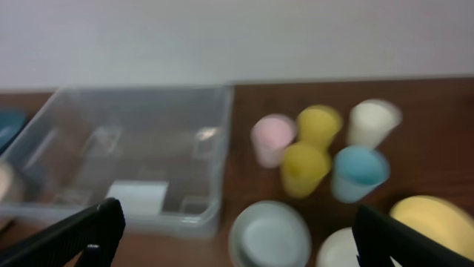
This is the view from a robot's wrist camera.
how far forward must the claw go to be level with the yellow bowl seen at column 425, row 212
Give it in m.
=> The yellow bowl seen at column 425, row 212: 0.230 metres.
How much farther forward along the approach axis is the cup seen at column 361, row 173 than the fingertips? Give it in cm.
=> 27.6 centimetres from the fingertips.
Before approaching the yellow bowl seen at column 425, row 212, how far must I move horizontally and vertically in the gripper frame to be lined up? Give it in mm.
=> It's 309 millimetres right and 208 millimetres down in the gripper's frame.
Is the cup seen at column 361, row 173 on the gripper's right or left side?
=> Confirmed: right.
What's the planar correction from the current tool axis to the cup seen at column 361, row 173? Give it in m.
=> The in-plane displacement from the gripper axis to the cup seen at column 361, row 173 amounts to 0.216 metres right and 0.164 metres down.
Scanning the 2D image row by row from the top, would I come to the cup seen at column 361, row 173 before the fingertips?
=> Yes.
